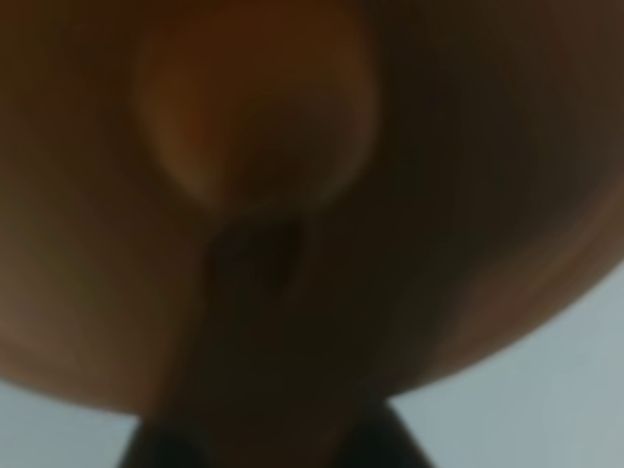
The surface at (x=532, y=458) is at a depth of 31.6 cm.
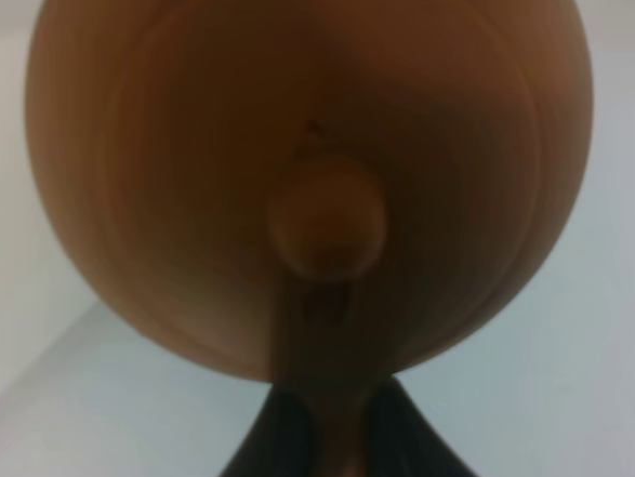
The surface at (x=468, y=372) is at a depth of 29.3 cm.
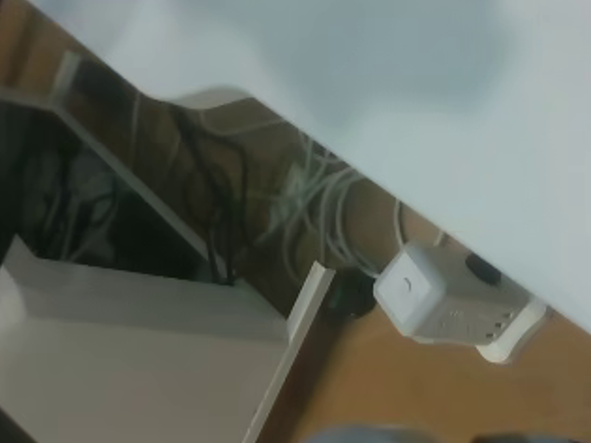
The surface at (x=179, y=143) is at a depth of 152.4 cm.
